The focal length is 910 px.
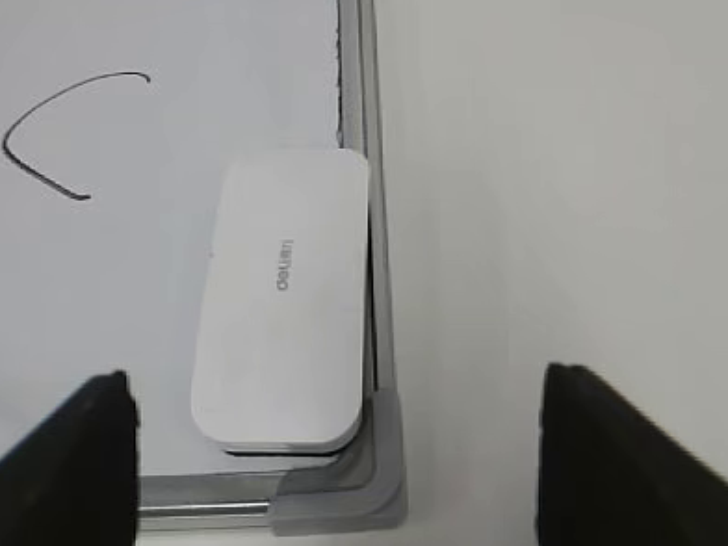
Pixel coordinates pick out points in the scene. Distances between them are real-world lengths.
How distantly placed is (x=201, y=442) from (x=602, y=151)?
22.0 cm

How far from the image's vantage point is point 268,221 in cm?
36.1

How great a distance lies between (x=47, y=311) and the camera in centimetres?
37.6

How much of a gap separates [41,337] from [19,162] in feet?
0.320

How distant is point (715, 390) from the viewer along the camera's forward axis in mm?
352

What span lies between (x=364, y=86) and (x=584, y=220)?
0.122m

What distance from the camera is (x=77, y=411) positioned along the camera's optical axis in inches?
4.05

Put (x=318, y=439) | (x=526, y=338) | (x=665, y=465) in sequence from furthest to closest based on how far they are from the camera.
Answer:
(x=526, y=338), (x=318, y=439), (x=665, y=465)

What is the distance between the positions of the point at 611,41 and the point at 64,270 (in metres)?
0.283

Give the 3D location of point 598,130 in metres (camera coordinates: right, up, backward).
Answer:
(0.109, 0.066, -0.423)

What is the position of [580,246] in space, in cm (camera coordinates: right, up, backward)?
(9.2, 1.2, -39.0)

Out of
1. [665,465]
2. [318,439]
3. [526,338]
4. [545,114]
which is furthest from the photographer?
[545,114]

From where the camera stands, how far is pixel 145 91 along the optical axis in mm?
441

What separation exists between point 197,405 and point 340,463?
5.5 cm

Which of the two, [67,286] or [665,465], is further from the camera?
[67,286]

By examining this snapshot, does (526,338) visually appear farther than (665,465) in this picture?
Yes

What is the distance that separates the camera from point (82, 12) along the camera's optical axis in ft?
1.555

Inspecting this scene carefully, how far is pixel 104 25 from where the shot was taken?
1.534 ft

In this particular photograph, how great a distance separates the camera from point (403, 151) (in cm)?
42.2

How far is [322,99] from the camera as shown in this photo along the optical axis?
433 millimetres

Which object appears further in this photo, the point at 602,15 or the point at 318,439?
the point at 602,15

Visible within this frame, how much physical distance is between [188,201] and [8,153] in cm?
9.4

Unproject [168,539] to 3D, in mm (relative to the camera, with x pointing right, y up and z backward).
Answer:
(-71, -96, -331)
